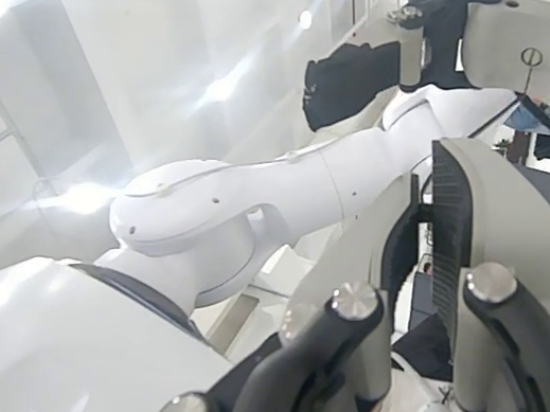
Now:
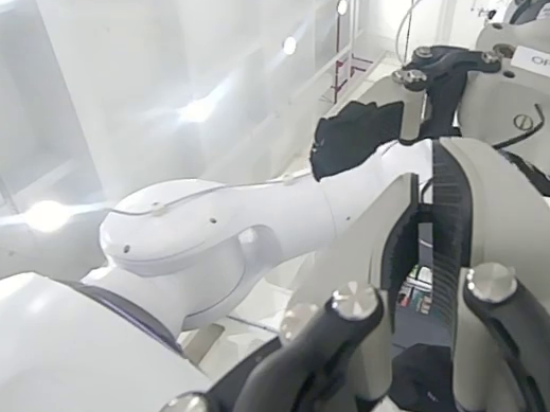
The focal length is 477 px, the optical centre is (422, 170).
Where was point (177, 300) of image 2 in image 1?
[188, 278]
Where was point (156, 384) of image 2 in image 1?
[166, 364]
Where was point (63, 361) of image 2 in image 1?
[70, 341]
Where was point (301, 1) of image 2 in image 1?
out of view
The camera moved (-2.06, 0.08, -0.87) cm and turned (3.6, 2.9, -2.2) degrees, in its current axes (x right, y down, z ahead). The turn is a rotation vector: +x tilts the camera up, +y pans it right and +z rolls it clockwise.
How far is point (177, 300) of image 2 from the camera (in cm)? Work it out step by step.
In image 1: (188, 278)
Lens distortion: small
With the camera's turn undone = (188, 278) rotated by (-3.6, -2.9, 2.2) degrees = (148, 303)
Disparity in x = 148 - 177 = -29 px
Pixels from centre = 148 - 422 = -274 px
Depth = (focal length · move right - pixels from centre · move ahead) / disparity = (477 · (-2.06) - (-274) · (-0.87)) / (-29) = (-982.62 - 238.38) / (-29) = -1221 / (-29) = 42.1 cm
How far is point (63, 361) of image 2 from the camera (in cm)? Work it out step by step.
In image 1: (70, 341)
Lens distortion: small
With the camera's turn undone = (70, 341) rotated by (-3.6, -2.9, 2.2) degrees = (14, 368)
Disparity in x = 14 - 63 = -49 px
Pixels from centre = 14 - 422 = -408 px
Depth = (focal length · move right - pixels from centre · move ahead) / disparity = (477 · (-2.06) - (-408) · (-0.87)) / (-49) = (-982.62 - 354.96) / (-49) = -1337.58 / (-49) = 27.3 cm
